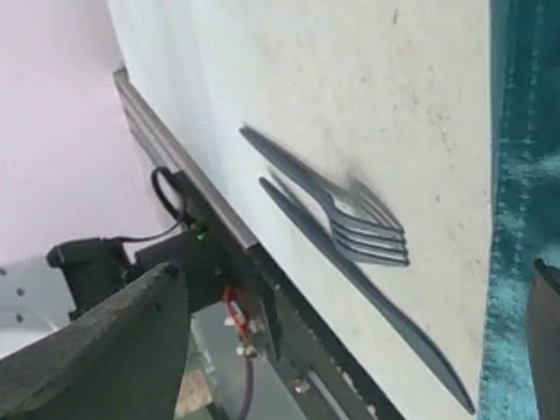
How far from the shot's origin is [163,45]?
1.857ft

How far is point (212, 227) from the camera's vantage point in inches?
24.37

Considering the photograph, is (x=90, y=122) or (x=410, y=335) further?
(x=90, y=122)

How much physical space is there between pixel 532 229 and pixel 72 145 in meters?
0.755

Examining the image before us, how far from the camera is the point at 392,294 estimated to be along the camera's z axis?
0.333 m

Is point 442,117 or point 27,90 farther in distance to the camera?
point 27,90

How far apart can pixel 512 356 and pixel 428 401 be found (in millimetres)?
152

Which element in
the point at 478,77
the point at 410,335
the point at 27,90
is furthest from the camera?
the point at 27,90

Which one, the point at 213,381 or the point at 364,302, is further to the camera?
the point at 213,381

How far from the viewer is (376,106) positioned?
278mm

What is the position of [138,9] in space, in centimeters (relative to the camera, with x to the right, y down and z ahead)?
(-10.8, -15.6, 60.8)

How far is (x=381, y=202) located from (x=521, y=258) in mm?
124

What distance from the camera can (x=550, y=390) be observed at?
0.125 metres

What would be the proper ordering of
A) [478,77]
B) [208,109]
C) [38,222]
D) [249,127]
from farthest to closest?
1. [38,222]
2. [208,109]
3. [249,127]
4. [478,77]

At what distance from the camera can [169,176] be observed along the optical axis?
25.00 inches

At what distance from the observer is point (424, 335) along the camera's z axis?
12.56 inches

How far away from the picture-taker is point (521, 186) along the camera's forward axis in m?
0.175

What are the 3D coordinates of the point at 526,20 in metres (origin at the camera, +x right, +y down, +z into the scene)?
(0.052, -0.040, 0.158)

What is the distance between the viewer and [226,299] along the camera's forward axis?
61.7cm

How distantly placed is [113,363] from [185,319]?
4.2 cm

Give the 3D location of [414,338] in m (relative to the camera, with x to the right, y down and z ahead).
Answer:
(0.057, 0.054, 0.324)

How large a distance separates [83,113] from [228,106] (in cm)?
43.5

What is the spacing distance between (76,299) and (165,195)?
140 millimetres
